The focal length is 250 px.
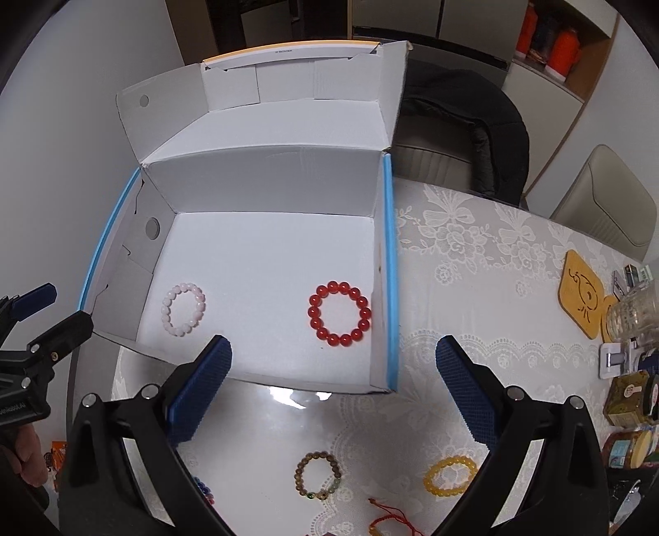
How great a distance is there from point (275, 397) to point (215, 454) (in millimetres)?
116

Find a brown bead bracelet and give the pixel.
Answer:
(319,475)

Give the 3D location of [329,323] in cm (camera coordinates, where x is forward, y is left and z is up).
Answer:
(28.6, 0.7, -6.3)

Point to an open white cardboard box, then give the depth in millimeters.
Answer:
(271,181), 294 millimeters

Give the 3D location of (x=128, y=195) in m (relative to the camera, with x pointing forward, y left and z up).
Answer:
(0.242, 0.275, 0.097)

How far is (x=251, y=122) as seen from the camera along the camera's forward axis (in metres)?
0.31

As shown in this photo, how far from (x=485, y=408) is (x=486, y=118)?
1.430 ft

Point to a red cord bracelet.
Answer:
[385,520]

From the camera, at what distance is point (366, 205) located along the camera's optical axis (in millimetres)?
325

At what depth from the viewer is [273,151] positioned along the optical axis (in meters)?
0.25

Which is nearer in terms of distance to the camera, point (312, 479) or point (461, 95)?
point (312, 479)

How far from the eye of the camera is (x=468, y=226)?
1.132ft

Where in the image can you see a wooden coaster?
[583,294]

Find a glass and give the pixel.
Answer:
[633, 310]

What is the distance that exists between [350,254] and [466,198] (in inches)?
8.87

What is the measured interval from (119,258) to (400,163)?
0.51 meters

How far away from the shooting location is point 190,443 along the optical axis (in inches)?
8.77

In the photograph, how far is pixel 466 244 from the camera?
0.33 meters

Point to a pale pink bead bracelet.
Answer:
(184,310)

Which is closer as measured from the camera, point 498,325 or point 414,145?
point 498,325

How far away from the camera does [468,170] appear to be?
43.6 centimetres

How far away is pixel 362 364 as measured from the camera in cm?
26.7

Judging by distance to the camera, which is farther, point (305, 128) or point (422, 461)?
point (305, 128)
